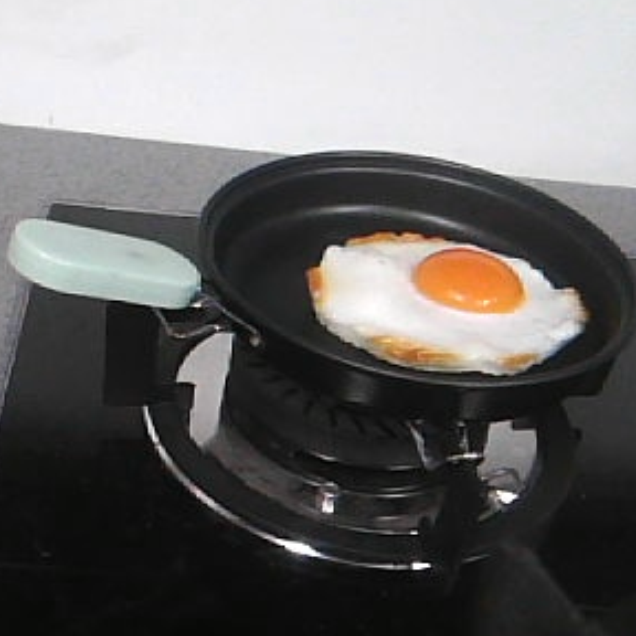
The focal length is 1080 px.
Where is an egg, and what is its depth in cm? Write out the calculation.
Location: (425, 303)
Edges: (310, 282), (582, 330)
Span in pixels = sqrt((582 - 310)**2 + (330 - 282)**2) = 276 px
Physical span ~ 10.2 cm
Depth = focal length * physical span / span in pixels = 1080 * 10.2 / 276 = 39.9 cm
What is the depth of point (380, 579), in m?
0.39
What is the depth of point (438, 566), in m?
0.39
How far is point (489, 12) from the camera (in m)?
0.63
